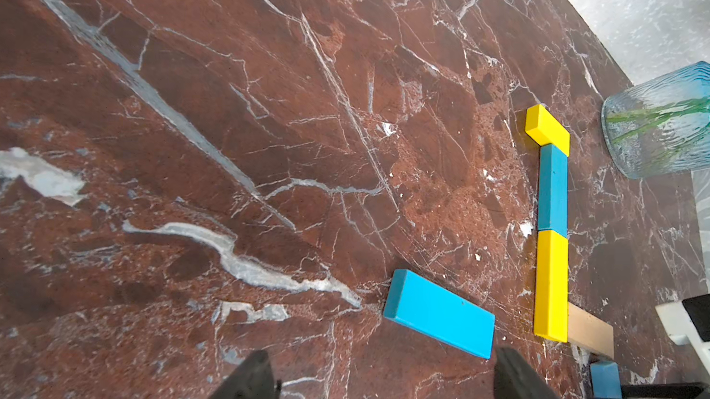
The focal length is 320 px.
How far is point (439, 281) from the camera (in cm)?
23.7
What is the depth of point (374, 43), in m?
0.25
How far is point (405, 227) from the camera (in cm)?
23.0
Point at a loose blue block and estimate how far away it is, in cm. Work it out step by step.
Location: (439, 327)
Edge pixels: (432, 337), (451, 292)
Apparent size = √((451 - 432)² + (337 - 292)²) = 49 px
True size ≈ 3.0 cm
Depth = focal length · true size / apparent size = 320 · 3.0 / 49 = 19.6 cm
